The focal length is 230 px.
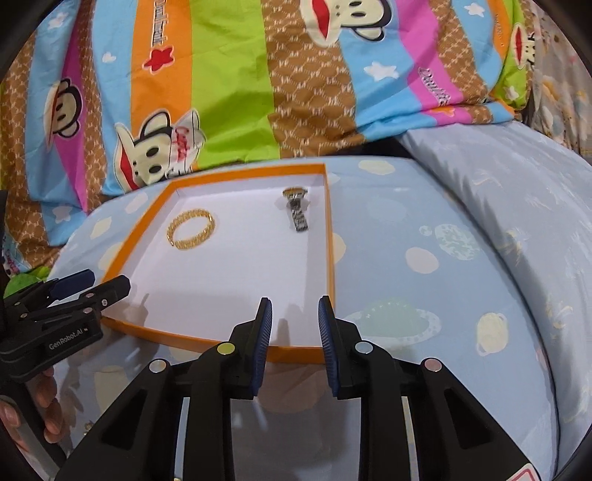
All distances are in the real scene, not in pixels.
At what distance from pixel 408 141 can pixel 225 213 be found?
0.950 feet

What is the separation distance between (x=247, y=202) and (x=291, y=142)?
0.502 feet

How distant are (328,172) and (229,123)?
21.0 cm

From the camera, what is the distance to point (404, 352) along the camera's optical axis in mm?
128

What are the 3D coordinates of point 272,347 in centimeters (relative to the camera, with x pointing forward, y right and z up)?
(11.9, -1.4, -5.5)

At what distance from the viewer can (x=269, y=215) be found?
240 millimetres

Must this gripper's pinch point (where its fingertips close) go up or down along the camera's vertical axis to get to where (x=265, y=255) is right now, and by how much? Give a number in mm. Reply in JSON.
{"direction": "up", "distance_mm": 30}

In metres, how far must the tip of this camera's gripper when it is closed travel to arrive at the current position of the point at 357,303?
0.052

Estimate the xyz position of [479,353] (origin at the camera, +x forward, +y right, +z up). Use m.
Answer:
(0.112, 0.130, -0.075)

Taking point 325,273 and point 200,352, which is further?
point 325,273

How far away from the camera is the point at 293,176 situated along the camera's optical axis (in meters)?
0.261

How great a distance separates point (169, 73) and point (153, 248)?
35.1 centimetres

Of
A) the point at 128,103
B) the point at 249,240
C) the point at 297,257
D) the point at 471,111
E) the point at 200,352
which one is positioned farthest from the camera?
the point at 471,111

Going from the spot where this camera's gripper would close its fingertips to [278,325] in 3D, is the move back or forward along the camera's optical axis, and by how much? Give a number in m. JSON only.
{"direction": "forward", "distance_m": 0.025}

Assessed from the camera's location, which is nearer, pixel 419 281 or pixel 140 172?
pixel 419 281

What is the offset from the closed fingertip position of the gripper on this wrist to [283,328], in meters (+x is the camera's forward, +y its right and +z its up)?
(0.023, -0.011, -0.019)

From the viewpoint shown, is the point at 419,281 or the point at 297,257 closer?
the point at 419,281

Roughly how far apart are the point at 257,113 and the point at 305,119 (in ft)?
0.285

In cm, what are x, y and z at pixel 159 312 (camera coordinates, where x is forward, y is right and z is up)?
(16.8, -12.0, -5.5)

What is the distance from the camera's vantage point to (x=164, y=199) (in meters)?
0.256

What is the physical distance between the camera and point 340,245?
20.0cm

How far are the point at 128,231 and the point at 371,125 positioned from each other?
15.80 inches

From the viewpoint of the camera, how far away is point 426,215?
0.702 ft

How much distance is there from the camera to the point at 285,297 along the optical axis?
6.68 inches

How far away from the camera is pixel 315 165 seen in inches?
9.84

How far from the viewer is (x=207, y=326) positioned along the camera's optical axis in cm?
15.7

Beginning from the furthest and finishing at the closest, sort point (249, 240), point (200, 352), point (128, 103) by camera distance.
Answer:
1. point (128, 103)
2. point (249, 240)
3. point (200, 352)
